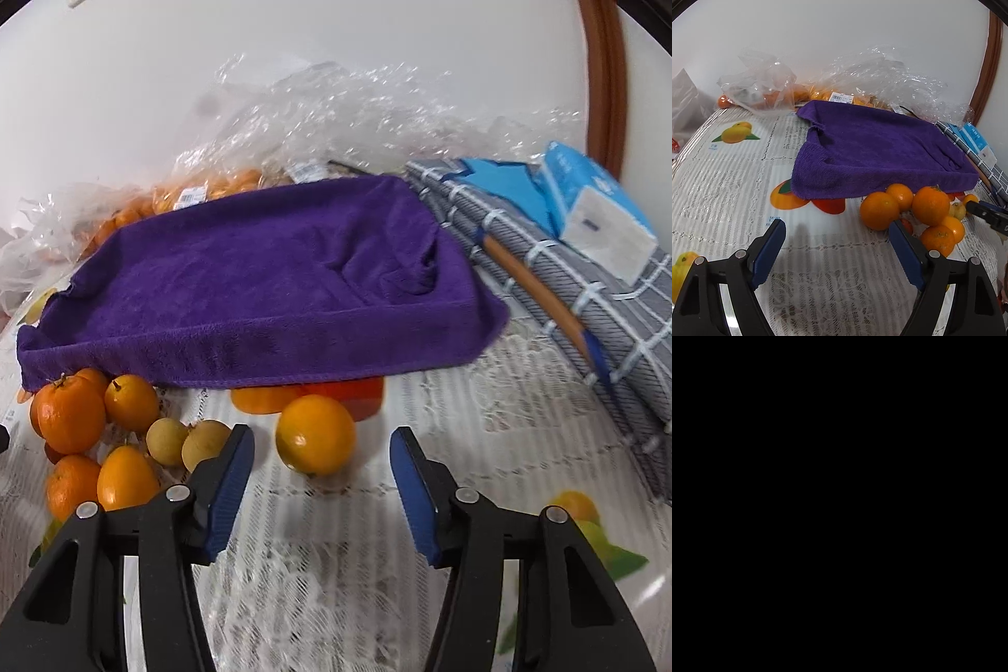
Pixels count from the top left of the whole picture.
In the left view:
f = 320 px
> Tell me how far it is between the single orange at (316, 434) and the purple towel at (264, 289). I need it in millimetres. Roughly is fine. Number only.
134
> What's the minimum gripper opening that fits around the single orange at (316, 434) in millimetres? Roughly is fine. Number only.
34
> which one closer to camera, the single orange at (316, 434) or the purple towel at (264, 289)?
single orange
